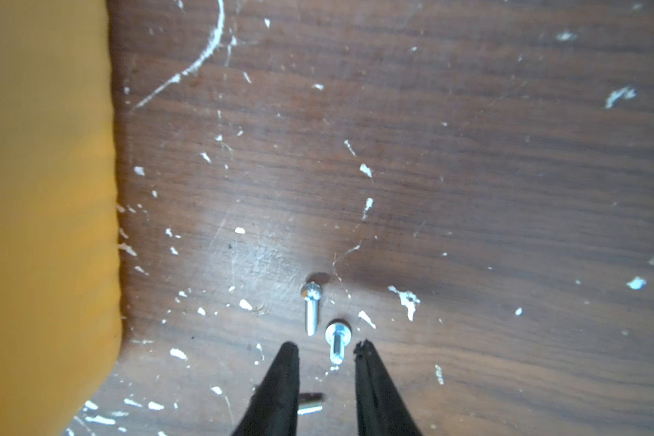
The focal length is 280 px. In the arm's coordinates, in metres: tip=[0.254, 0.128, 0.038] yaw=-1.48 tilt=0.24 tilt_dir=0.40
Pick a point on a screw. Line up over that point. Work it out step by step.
Screw: at (337, 333)
Where the gripper would land: (328, 305)
Offset right in the picture ≈ 0.004 m
Offset up in the picture ≈ -0.011 m
Picture right, in the arm's axes = (cos(yaw), sin(yaw)) = (cos(-1.48), sin(-1.48)) = (0.091, -0.996)
Picture up, in the arm's axes = (-sin(yaw), cos(yaw)) = (0.996, 0.091)
Move = offset right × picture right + offset up × picture up = 0.004 × (0.091, -0.996) + (-0.011) × (0.996, 0.091) = (-0.011, -0.005) m
Target = tip + move = (0.254, 0.128) + (-0.011, -0.005) = (0.243, 0.123) m
Length of the move = √((-0.011)² + (-0.005)²) = 0.012 m
Lined up to begin with (within 0.02 m)? 0.012 < 0.02, so yes
